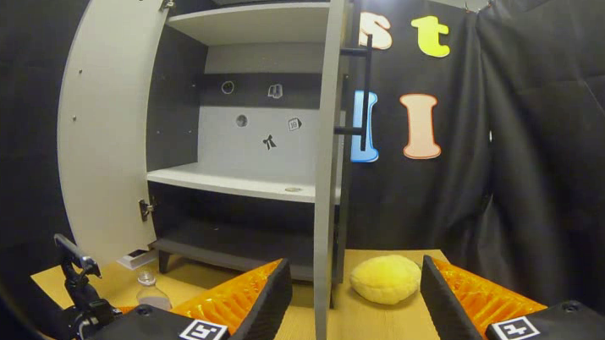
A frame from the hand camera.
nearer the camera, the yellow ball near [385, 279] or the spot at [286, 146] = yellow ball near [385, 279]
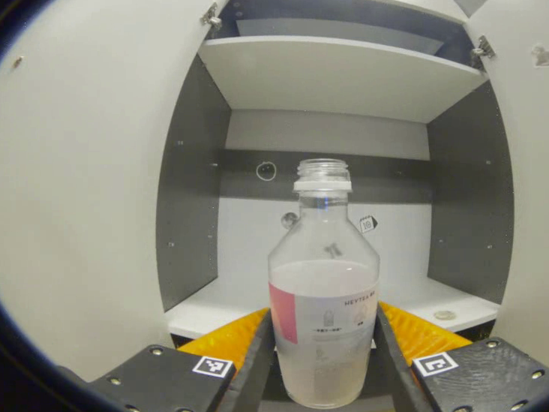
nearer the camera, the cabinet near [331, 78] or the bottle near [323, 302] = bottle
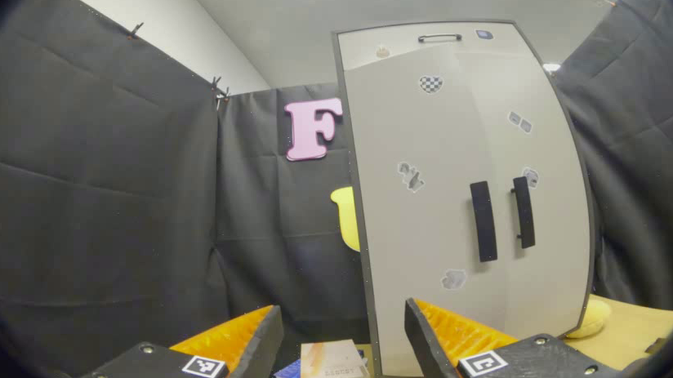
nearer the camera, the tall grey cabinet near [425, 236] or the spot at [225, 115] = tall grey cabinet near [425, 236]
